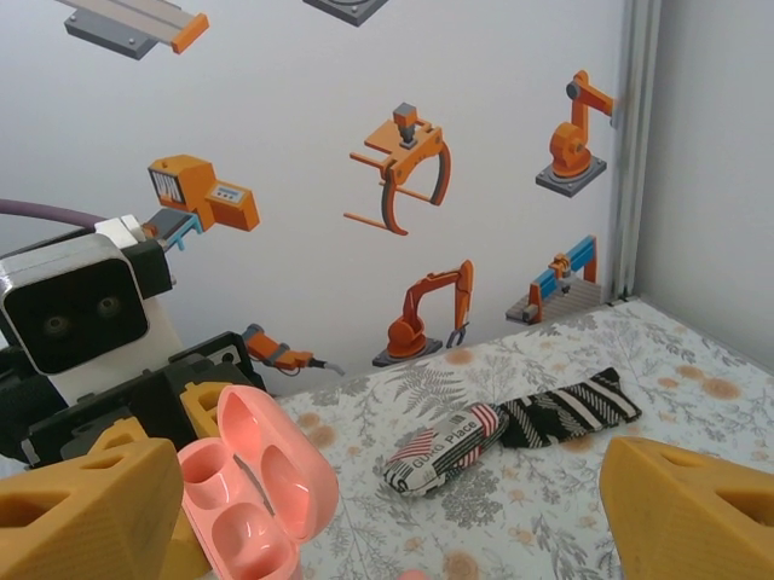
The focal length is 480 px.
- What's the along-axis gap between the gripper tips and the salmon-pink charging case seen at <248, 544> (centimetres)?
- About 1.7 centimeters.
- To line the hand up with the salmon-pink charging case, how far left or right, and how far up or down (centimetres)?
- Left 3.9 centimeters, down 4.9 centimeters.
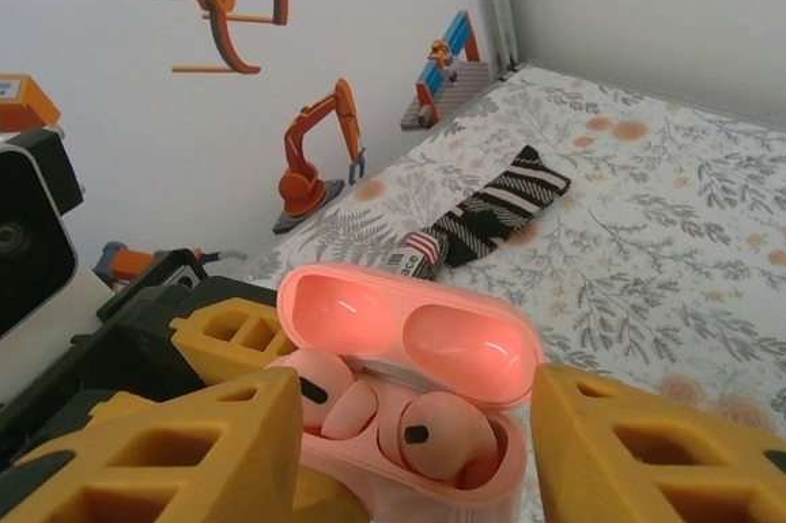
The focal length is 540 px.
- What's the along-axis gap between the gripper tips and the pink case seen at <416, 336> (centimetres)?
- About 1.9 centimeters.
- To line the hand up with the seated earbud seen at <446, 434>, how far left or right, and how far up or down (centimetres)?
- Right 0.5 centimeters, down 0.8 centimeters.
